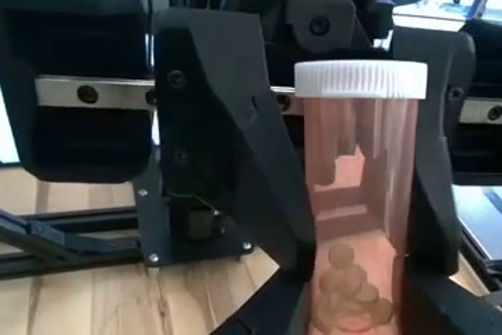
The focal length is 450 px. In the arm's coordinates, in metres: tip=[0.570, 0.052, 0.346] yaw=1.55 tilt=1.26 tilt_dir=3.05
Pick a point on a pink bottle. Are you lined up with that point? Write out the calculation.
Pink bottle: pixel (353, 212)
Spot straight below the gripper: (355, 276)
Offset right in the image ≈ -0.007 m
Offset up in the image ≈ -0.003 m
Image right, in the arm's axes = (cos(yaw), sin(yaw)) = (cos(1.55), sin(1.55)) = (0.021, 1.000)
Image up, in the arm's axes = (-sin(yaw), cos(yaw)) = (-1.000, 0.021)
Move = offset right × image right + offset up × image up = -0.007 × (0.021, 1.000) + (-0.003) × (-1.000, 0.021) = (0.003, -0.007) m
Goal = tip + move = (0.570, 0.052) + (0.003, -0.007) = (0.573, 0.045) m
Length of the move = √(0.003² + (-0.007)²) = 0.008 m
Lined up (within 0.02 m)? 0.008 < 0.02, so yes
